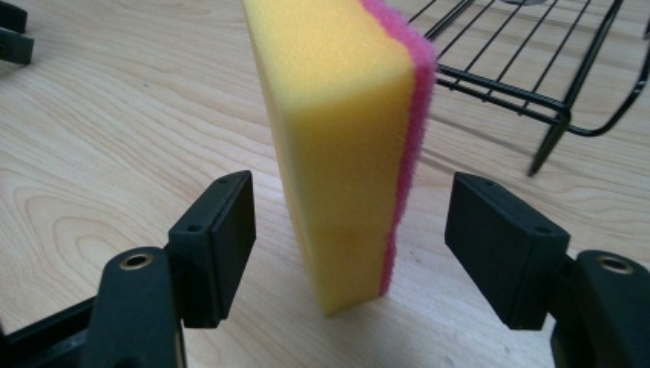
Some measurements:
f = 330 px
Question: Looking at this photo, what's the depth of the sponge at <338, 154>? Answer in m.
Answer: 0.065 meters or so.

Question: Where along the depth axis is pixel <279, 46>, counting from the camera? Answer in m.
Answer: 0.065 meters from the camera.

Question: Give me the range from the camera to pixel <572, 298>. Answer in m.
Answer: The camera is 0.064 meters from pixel <572, 298>.

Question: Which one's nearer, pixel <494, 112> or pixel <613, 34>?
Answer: Pixel <494, 112>, by the look of it.

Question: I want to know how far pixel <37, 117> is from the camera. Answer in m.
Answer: Around 0.241 meters.

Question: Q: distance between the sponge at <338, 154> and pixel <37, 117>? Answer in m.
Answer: 0.278 meters

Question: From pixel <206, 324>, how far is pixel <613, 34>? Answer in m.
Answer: About 0.341 meters, straight-line.

